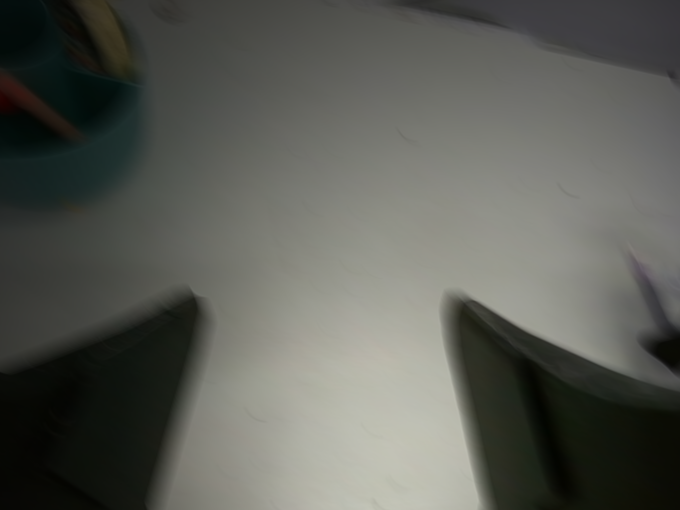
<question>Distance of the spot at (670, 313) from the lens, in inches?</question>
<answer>20.0</answer>
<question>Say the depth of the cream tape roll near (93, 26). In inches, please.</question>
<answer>10.5</answer>
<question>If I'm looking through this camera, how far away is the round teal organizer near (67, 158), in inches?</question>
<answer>10.9</answer>
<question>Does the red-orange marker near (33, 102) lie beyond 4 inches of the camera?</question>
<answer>yes</answer>
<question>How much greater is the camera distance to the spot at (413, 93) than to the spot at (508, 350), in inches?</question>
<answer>15.8</answer>
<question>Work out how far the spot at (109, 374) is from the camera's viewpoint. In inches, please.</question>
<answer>3.7</answer>
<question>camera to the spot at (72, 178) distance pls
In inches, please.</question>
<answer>11.8</answer>
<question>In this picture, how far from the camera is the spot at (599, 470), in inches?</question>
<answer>2.5</answer>
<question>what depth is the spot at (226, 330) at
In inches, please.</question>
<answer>14.0</answer>
